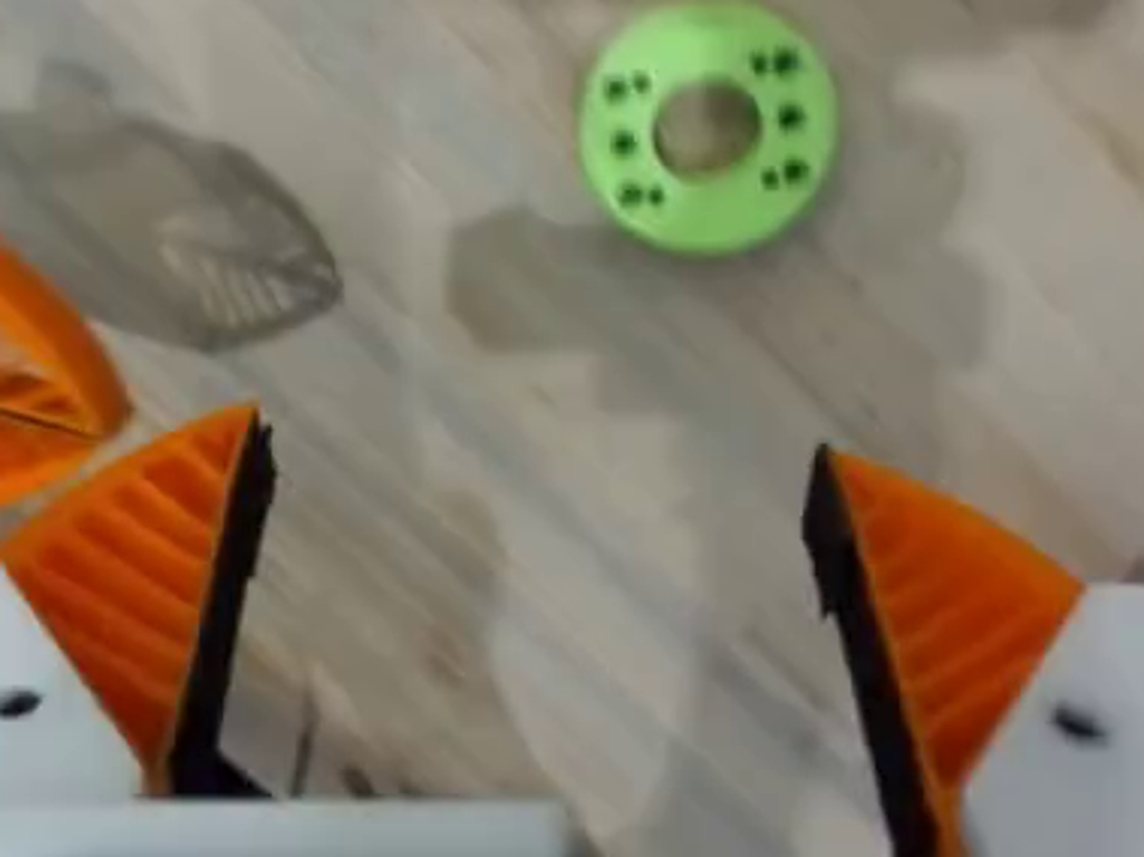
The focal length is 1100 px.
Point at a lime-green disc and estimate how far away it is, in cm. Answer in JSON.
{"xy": [701, 43], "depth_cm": 37.6}
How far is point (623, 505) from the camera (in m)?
0.454
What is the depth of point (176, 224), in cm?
43.1
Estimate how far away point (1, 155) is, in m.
0.428
